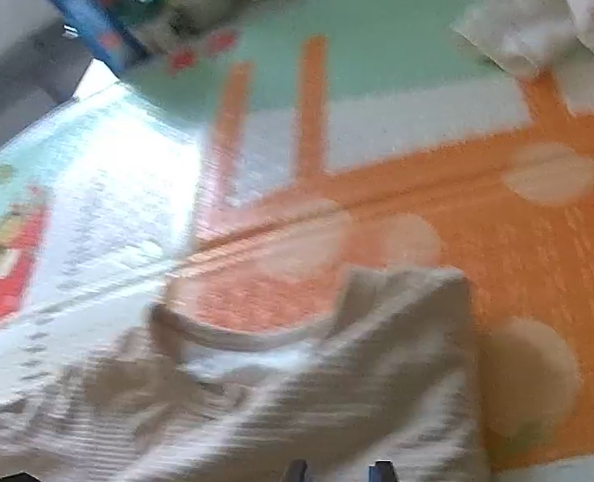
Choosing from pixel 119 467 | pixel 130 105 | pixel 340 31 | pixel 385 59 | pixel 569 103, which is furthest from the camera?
pixel 130 105

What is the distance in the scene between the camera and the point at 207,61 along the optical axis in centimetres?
53.8

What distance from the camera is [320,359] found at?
0.769ft

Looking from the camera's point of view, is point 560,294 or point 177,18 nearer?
point 560,294

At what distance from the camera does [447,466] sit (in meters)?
0.198

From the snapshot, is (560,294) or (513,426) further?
(560,294)

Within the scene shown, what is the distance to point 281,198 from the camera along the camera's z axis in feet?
1.227

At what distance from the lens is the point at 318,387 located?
22.9 centimetres

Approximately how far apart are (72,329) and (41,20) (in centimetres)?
123.8

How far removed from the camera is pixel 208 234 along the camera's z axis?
385mm

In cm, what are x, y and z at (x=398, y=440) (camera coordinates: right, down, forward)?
(3.8, 7.4, 21.6)

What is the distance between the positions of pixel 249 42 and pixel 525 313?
377 millimetres

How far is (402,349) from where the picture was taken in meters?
0.228

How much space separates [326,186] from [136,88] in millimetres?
306

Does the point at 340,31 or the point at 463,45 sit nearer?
the point at 463,45

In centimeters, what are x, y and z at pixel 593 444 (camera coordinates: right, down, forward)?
(11.2, 7.4, 19.9)

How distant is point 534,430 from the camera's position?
0.213 metres

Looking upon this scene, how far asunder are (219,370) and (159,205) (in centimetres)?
18.6

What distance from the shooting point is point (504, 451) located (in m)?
0.214

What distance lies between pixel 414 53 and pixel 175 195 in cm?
19.7

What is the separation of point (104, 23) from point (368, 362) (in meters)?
0.504

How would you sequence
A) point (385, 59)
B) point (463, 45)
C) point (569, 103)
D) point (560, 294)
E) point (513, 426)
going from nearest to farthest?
point (513, 426) < point (560, 294) < point (569, 103) < point (463, 45) < point (385, 59)

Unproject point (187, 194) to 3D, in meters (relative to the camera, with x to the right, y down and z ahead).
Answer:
(-0.078, -0.034, 0.425)
